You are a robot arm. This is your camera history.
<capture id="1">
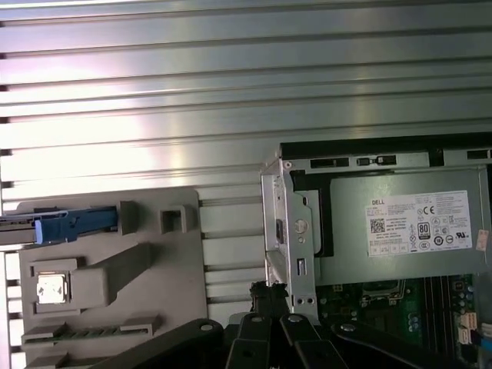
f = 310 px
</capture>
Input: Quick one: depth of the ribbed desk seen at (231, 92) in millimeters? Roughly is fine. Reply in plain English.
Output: Estimated at 377 mm.
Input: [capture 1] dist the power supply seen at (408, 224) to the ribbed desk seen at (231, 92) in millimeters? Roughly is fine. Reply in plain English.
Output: Straight line: 253 mm.
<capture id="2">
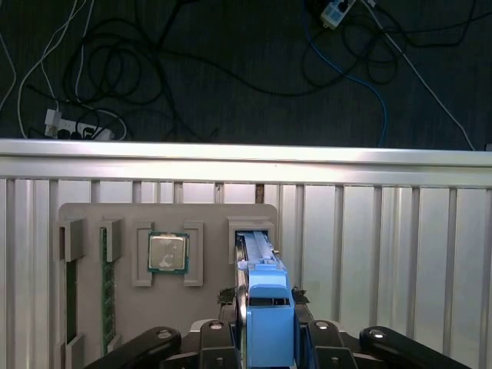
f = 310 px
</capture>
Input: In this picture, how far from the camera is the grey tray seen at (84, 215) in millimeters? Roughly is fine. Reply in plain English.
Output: About 283 mm from the camera.
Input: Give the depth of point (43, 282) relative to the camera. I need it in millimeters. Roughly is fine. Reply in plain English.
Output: The camera is 290 mm from point (43, 282).
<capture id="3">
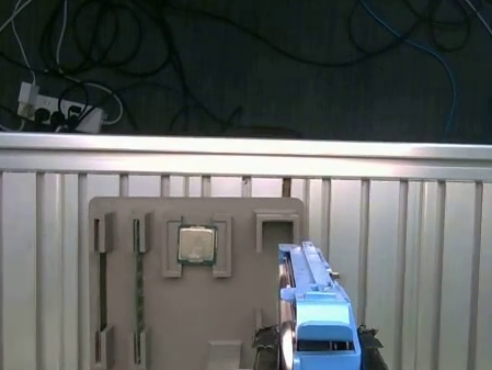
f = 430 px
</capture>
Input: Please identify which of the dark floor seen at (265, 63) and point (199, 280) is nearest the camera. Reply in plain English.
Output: The nearer one is point (199, 280).
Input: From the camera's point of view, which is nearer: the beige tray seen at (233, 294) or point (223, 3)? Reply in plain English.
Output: The beige tray seen at (233, 294), I think.
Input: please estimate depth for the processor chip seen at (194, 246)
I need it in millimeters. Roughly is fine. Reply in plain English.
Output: 415 mm.
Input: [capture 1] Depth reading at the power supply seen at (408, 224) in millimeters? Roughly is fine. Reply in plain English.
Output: Somewhere near 218 mm.
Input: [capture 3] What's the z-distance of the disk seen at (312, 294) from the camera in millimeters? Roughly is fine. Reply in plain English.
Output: I'd estimate 149 mm.
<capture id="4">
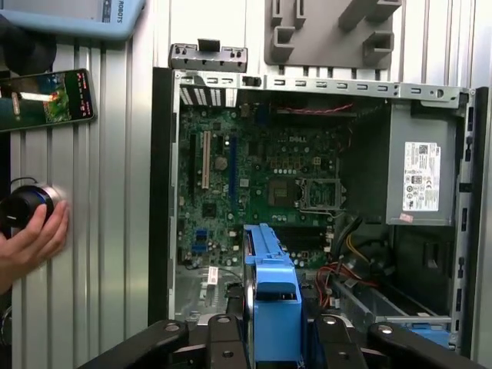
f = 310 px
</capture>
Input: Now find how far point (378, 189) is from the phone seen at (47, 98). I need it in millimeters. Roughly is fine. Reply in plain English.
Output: Around 492 mm.
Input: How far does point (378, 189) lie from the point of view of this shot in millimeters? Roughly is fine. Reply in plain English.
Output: Its depth is about 364 mm.
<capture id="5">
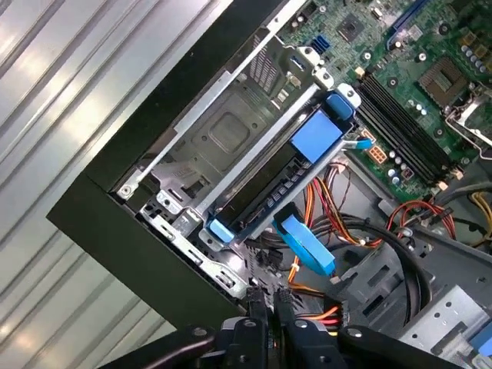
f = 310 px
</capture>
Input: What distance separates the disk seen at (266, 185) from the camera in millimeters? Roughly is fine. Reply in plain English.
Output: The camera is 202 mm from the disk seen at (266, 185).
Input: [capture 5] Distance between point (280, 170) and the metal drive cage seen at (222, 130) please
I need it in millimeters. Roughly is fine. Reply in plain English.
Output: They're about 168 mm apart.
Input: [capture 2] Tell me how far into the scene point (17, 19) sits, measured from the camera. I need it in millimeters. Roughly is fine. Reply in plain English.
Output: Its depth is about 1088 mm.
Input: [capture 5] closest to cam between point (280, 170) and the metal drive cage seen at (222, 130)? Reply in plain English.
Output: It's point (280, 170).
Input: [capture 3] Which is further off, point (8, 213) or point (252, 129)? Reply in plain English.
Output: Farther: point (252, 129)
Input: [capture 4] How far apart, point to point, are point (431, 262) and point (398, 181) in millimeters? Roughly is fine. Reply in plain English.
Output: I'd say 105 mm.
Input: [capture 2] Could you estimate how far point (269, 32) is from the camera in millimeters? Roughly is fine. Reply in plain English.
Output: The depth is 1117 mm.
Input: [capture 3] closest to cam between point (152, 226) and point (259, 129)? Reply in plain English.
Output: The closer one is point (152, 226).
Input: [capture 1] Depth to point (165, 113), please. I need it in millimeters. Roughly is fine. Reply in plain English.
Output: Maybe 374 mm.
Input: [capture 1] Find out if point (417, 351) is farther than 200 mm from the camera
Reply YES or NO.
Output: NO
